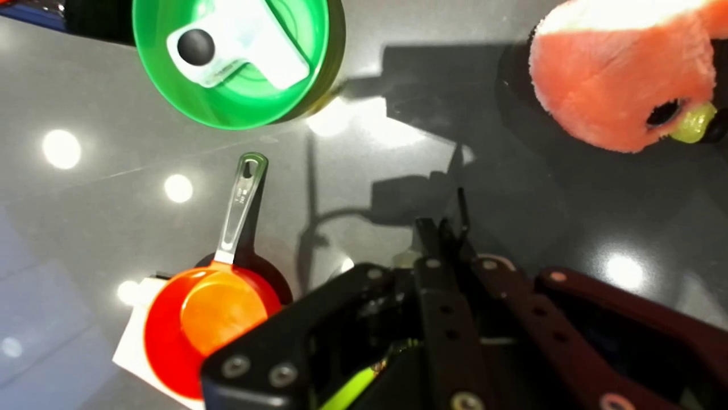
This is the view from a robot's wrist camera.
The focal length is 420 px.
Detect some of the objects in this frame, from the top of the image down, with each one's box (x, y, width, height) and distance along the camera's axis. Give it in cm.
green plastic bowl: [133, 0, 197, 130]; 29.2 cm
white plastic tool: [167, 0, 143, 90]; 25.1 cm
pink plush toy: [530, 0, 198, 153]; 19.7 cm
orange measuring cup: [144, 153, 137, 246]; 33.8 cm
white paper: [112, 278, 93, 132]; 37.4 cm

